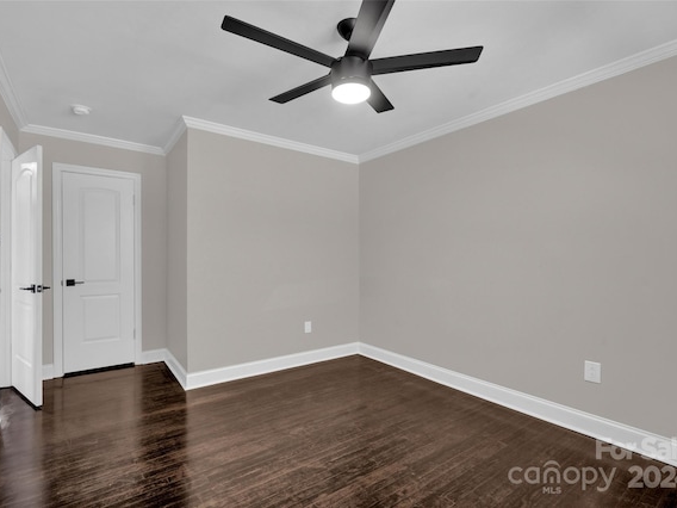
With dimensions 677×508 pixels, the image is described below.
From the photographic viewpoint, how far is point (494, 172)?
3.27 m

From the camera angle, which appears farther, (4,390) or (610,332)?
(4,390)

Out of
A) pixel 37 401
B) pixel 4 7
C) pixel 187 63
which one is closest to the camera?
pixel 4 7

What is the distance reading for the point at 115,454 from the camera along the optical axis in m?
2.38

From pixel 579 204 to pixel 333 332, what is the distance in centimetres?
288

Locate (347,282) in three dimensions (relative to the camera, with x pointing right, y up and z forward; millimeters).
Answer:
(111, -350, 4704)

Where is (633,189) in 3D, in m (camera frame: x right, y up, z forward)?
(1.94, 0.43, 2.48)

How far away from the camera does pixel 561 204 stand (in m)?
2.83

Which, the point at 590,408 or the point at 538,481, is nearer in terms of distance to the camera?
the point at 538,481

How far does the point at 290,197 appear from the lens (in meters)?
4.23

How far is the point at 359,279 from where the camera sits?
15.7ft

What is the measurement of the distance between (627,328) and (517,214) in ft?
3.64

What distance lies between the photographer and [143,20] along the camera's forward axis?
2041 millimetres

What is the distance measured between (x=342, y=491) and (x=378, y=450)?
0.49 meters

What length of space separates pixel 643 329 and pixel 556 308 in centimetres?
53

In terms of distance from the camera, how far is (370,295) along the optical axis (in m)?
4.62

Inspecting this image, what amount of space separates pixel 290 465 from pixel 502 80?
117 inches

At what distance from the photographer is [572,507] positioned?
194cm

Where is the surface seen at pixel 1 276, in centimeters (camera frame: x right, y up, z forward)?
(-266, -17, 297)

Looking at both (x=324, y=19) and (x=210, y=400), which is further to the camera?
(x=210, y=400)

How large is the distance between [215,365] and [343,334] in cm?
161

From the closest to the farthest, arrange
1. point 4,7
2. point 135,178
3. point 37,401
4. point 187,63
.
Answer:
point 4,7
point 187,63
point 37,401
point 135,178

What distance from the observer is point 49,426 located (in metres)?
2.74
